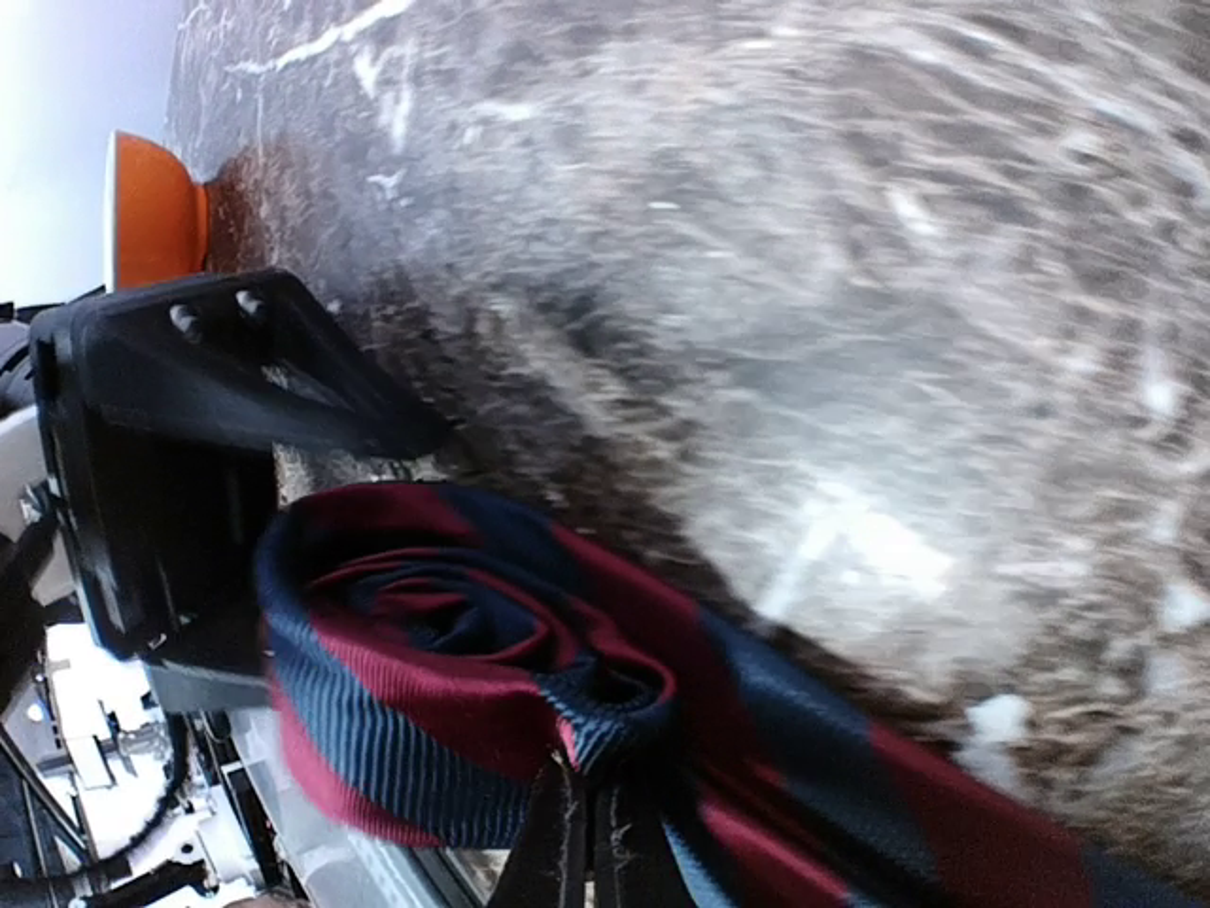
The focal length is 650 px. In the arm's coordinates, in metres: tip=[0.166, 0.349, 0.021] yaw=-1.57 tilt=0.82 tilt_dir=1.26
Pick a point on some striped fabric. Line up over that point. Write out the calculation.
Striped fabric: pixel (456, 638)
Spot straight below the gripper: (647, 746)
Error right in the picture ≈ -0.018 m
Error up in the picture ≈ 0.024 m
Picture right, in the arm's axes = (cos(yaw), sin(yaw)) = (cos(-1.57), sin(-1.57)) = (0.001, -1.000)
Picture up, in the arm's axes = (-sin(yaw), cos(yaw)) = (1.000, 0.001)
Move = error right * picture right + error up * picture up = -0.018 * (0.001, -1.000) + 0.024 * (1.000, 0.001) = (0.024, 0.018) m
Goal = tip + move = (0.166, 0.349) + (0.024, 0.018) = (0.190, 0.367) m
Distance to move = sqrt(0.024^2 + 0.018^2) = 0.030 m
Lined up already (within 0.02 m)? 0.030 >= 0.02, so no
